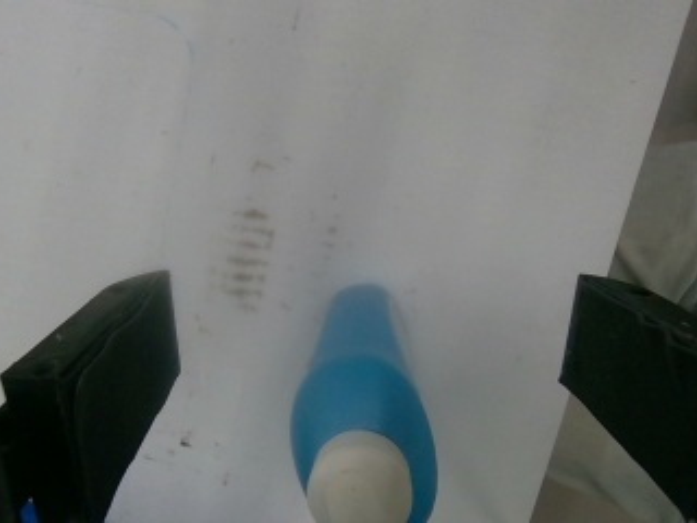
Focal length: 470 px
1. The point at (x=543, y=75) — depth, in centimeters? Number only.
30.5
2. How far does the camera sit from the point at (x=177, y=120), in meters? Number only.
0.318
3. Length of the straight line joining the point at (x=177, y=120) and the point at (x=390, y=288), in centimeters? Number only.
18.6
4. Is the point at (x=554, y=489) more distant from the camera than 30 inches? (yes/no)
No.
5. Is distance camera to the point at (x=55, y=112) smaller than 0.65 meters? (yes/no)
Yes.
